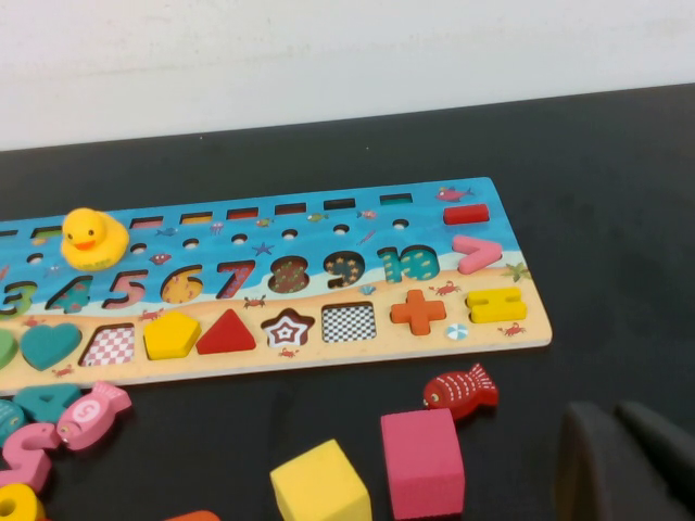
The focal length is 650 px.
> which one is more distant pixel x=661, y=365 or the magenta cube seen at x=424, y=461
pixel x=661, y=365
> Camera distance of the red fish seen at x=459, y=391, in inches? Number only.
15.9
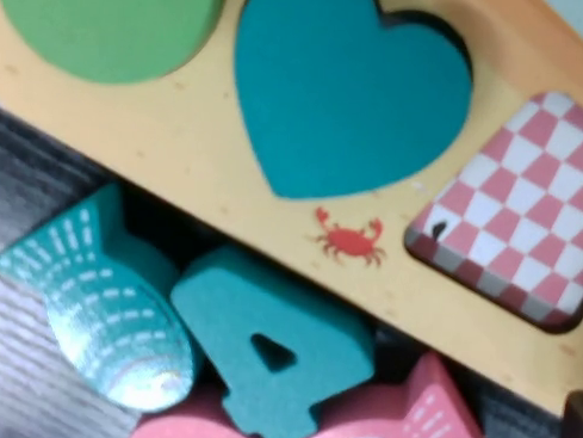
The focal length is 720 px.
> Camera distance of the board seen at x=245, y=229, in inches? Number only.
4.9
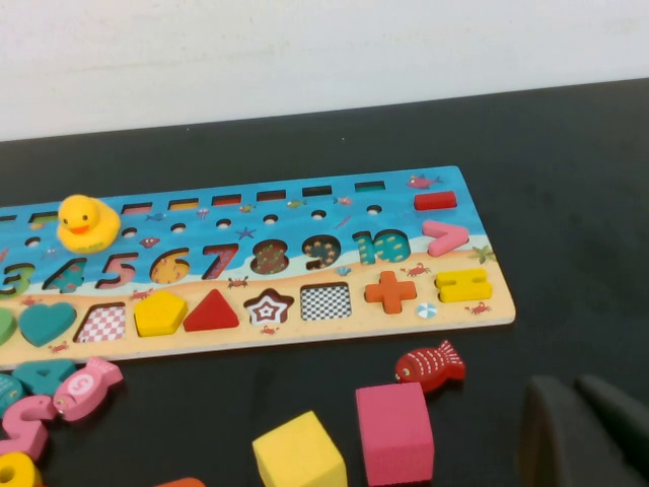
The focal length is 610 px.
> Camera distance of the red fish seen at x=431, y=366, in inches? Number only.
15.9
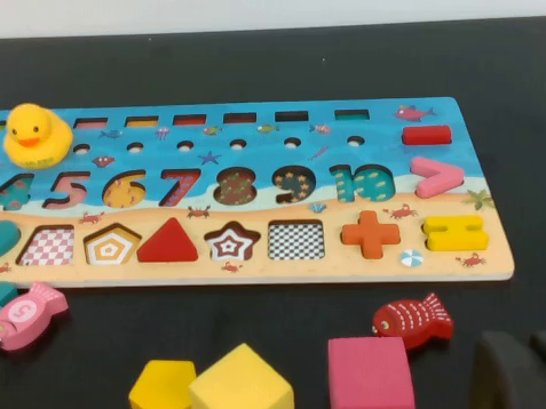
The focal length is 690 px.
> Camera distance of the board seen at x=227, y=114, in inches? Number only.
22.2
